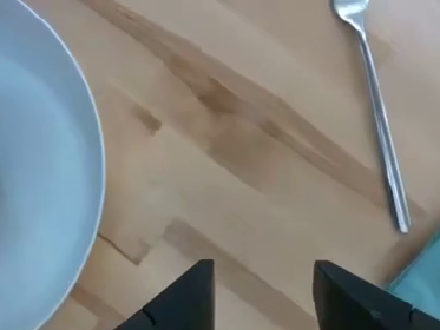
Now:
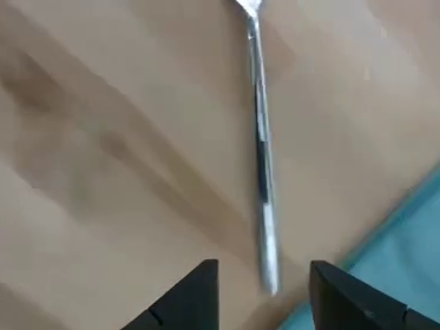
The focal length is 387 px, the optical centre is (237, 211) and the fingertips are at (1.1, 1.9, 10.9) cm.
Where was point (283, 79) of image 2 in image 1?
[386, 65]
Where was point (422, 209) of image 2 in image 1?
out of view
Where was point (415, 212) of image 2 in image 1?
out of view
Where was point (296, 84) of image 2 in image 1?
[398, 70]
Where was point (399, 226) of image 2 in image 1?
out of view
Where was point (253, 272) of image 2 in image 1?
[386, 216]
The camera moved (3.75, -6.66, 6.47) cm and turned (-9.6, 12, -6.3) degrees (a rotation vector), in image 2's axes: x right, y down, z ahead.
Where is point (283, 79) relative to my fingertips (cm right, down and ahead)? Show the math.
In image 1: (386, 65)
Lens distortion: small
Without the rotation = (386, 65) rotated by (9.6, -12, 6.3) degrees = (325, 11)
Parallax in y = 11 - 79 = -68 px
Pixels from centre = 11 - 211 = -200 px
Depth = (focal length · move down - pixels from centre · move ahead) / parallax = (387 · (-6.66) - (-200) · 6.47) / (-68) = (-2577.42 - (-1294)) / (-68) = -1283.42 / (-68) = 18.9 cm
Right of the camera = (x - centre x) · depth / focal length = (283 - 237) · 18.9 / 387 = 2.2 cm
Down from the camera = (y - centre y) · depth / focal length = (79 - 211) · 18.9 / 387 = -6.4 cm
Offset = (right, down, depth) - fingertips = (2.2, -6.4, 18.9) - (1.1, 1.9, 10.9) = (1.1, -8.3, 8.0) cm
Would closing now pinch that exact spot? no
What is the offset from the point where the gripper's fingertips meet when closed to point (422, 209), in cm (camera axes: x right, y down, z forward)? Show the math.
In image 1: out of view, so can't triangulate
Depth ≈ 21.4 cm
Right of the camera = (x - centre x) · depth / focal length = (422 - 237) · 21.4 / 387 = 10.2 cm
Down from the camera = (y - centre y) · depth / focal length = (209 - 211) · 21.4 / 387 = -0.1 cm
Offset = (right, down, depth) - fingertips = (10.2, -0.1, 21.4) - (1.1, 1.9, 10.9) = (9.1, -2.0, 10.5) cm
Would closing now pinch that exact spot? no
